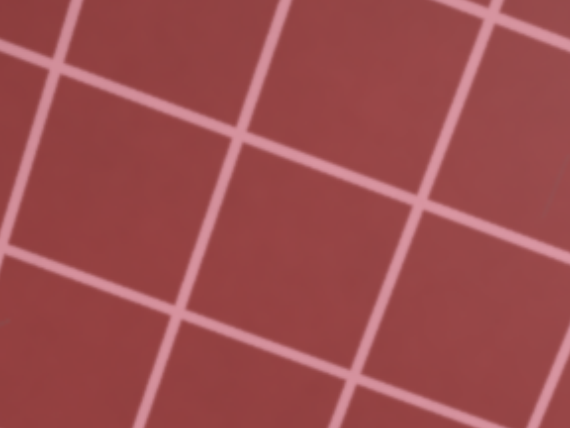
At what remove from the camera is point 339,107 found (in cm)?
12.2

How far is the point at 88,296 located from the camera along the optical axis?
0.418 ft

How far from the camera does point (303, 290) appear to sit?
124mm

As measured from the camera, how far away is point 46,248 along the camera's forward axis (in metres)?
0.13

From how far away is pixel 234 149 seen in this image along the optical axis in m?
0.12

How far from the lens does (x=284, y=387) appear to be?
4.96 inches

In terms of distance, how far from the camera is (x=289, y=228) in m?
0.12
